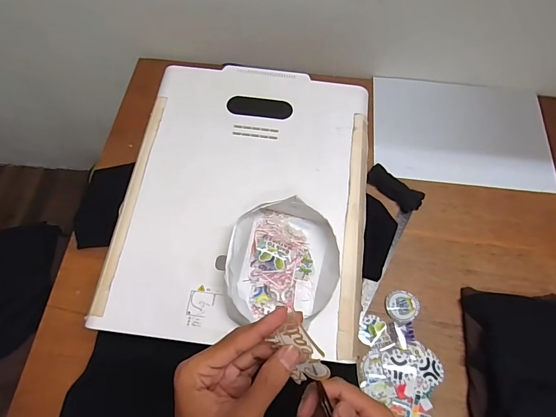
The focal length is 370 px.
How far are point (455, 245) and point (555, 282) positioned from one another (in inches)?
8.02

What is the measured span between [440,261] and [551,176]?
349 millimetres

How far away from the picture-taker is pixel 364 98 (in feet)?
2.292

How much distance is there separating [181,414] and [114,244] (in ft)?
1.236

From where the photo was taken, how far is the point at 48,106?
1.800 m

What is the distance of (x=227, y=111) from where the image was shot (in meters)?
0.685

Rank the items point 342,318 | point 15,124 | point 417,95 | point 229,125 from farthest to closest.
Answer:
point 15,124 > point 417,95 > point 229,125 > point 342,318

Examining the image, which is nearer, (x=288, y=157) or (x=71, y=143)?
(x=288, y=157)

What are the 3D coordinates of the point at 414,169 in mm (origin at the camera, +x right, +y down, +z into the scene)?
(377, -109, 1012)

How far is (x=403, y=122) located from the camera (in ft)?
3.283

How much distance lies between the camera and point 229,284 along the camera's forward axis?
51.5 centimetres

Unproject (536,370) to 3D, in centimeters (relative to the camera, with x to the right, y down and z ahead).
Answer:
(47.6, 29.8, 67.3)

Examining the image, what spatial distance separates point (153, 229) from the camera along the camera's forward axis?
59.2cm

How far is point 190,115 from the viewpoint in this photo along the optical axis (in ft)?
2.236

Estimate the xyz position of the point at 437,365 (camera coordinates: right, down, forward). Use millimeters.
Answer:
(292, 288, 671)

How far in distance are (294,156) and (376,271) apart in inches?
11.50

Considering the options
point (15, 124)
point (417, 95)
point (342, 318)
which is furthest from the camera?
point (15, 124)

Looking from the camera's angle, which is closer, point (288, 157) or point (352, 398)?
point (352, 398)

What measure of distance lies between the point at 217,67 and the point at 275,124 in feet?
0.581

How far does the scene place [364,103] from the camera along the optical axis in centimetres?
69.9

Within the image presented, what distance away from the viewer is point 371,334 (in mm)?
696

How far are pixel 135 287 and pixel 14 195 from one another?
153.5 centimetres
